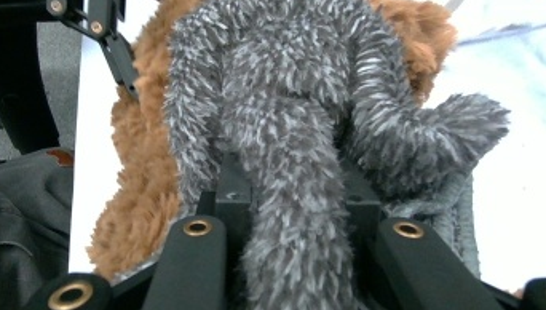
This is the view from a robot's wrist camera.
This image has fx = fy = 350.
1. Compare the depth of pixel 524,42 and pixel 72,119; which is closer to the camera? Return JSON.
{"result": "pixel 524,42"}
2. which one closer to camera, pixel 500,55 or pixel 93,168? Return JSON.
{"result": "pixel 93,168"}
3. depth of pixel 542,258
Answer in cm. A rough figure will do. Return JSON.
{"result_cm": 23}
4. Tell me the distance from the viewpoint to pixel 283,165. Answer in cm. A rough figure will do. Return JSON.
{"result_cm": 8}
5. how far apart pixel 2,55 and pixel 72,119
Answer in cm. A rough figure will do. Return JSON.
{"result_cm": 88}
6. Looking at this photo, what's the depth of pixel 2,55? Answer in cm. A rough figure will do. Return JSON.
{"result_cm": 38}
